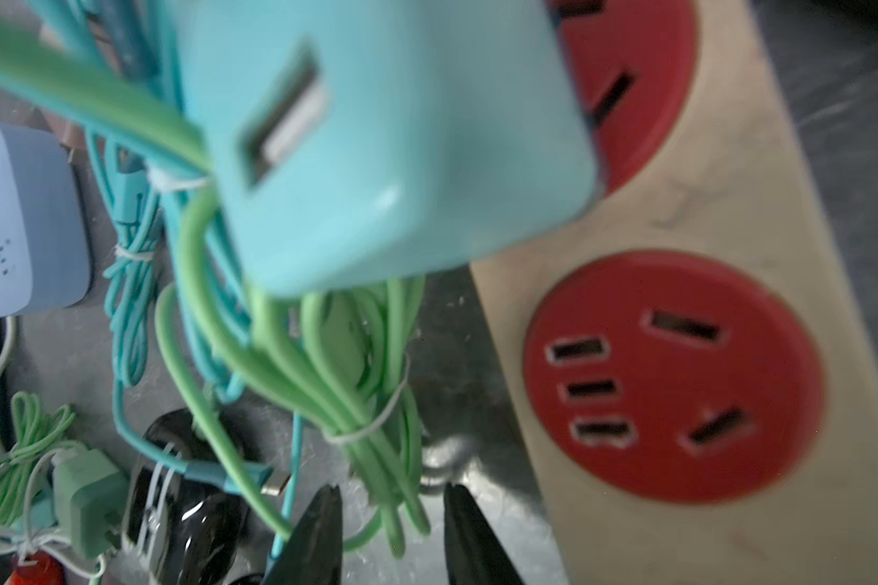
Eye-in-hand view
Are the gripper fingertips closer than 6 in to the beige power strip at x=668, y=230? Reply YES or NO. YES
